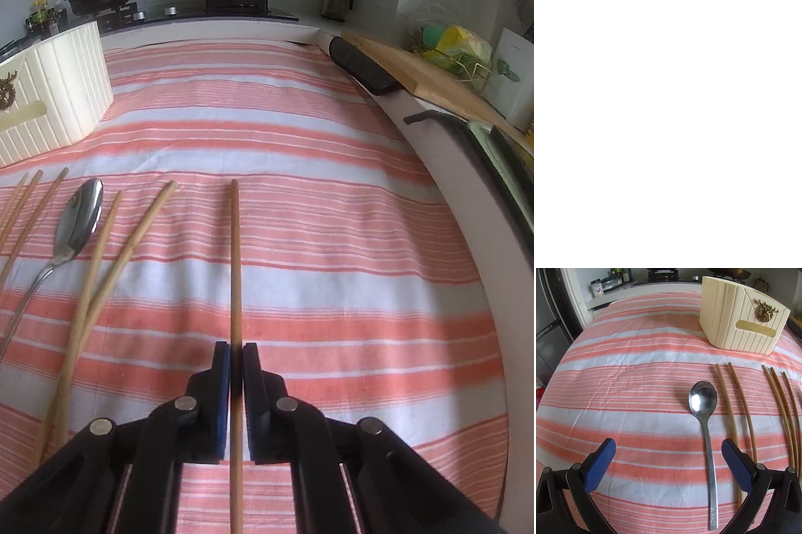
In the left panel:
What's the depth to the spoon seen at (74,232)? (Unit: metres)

Roughly 0.148 metres.

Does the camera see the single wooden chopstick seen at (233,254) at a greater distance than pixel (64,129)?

Nope.

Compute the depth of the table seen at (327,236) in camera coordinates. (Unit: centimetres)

Roughly 18.1 centimetres.

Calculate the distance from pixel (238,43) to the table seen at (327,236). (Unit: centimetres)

Roughly 52.6 centimetres.

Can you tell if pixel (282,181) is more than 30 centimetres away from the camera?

Nope.

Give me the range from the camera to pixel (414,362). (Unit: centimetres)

Roughly 14.0 centimetres.

